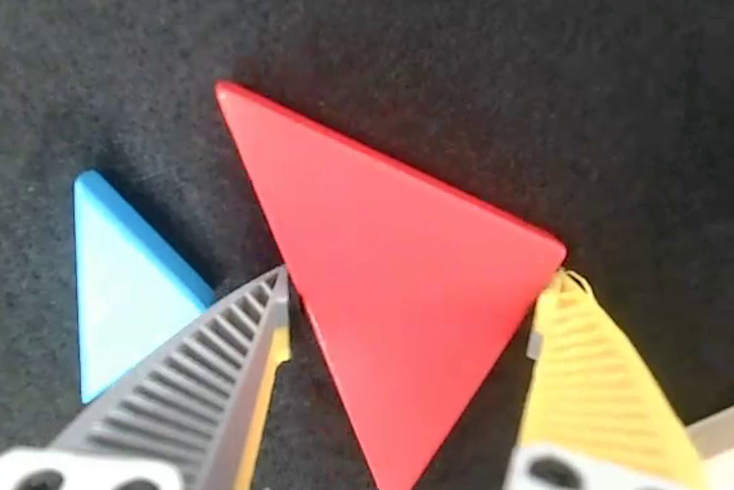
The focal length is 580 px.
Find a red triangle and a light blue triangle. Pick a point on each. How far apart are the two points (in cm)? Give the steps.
Red triangle: at (419, 278), depth ≈ 10.2 cm
Light blue triangle: at (139, 291), depth ≈ 11.0 cm
Gap in the image plane ≈ 5.2 cm
Depth gap = 11.0 - 10.2 = 0.8 cm
Total distance = √(gap in the image plane² + depth gap²) = √(5.2² + 0.8²) = 5.3 cm
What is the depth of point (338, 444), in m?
0.13
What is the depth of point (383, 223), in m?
0.10
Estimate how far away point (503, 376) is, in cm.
12.4
